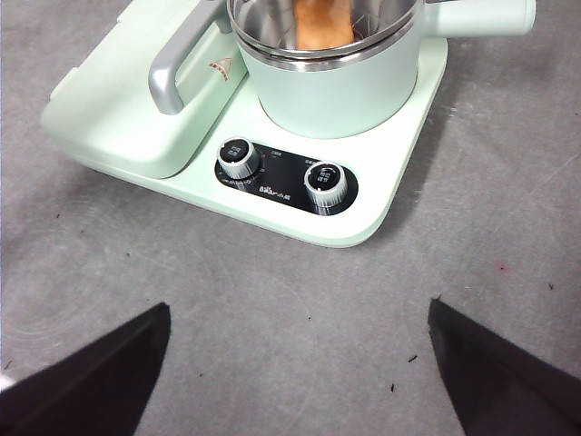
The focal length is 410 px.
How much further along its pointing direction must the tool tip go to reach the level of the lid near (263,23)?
28.1 cm.
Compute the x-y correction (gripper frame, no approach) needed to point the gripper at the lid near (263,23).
Left 2.9 cm, then up 9.9 cm.
